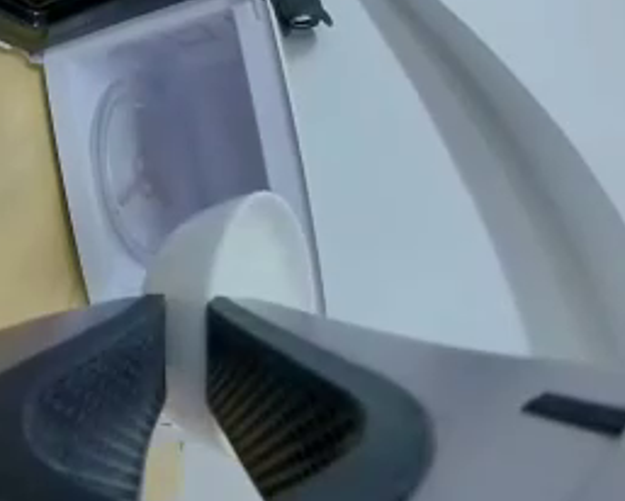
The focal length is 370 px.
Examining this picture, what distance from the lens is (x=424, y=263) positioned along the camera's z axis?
78.5 centimetres

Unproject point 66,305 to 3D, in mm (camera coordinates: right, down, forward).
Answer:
(-240, 72, 333)

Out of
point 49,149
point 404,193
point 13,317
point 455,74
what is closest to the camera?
point 13,317

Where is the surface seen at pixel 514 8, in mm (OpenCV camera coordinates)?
(666, -653, 961)

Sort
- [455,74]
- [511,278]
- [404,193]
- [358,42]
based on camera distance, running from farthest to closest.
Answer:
[358,42], [455,74], [404,193], [511,278]

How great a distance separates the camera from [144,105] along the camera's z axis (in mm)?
440

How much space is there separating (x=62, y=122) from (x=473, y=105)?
102.8 cm

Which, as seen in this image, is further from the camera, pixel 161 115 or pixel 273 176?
pixel 161 115

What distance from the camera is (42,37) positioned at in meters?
0.23

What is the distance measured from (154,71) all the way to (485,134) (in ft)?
2.74

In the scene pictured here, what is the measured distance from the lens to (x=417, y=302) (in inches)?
29.41

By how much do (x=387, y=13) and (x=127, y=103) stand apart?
4.371 feet

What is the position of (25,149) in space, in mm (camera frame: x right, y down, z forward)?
(-270, -81, 272)

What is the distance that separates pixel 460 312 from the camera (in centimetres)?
72.8

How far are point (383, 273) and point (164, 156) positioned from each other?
485 mm

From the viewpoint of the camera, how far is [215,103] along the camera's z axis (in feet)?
1.73

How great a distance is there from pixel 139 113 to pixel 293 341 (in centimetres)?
44.0

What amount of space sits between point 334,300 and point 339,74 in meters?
0.77

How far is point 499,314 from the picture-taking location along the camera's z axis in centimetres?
71.8

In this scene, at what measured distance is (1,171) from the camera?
0.24m

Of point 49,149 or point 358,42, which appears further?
point 358,42

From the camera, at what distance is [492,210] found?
82.9 centimetres

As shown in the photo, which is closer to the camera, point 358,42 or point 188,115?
point 188,115
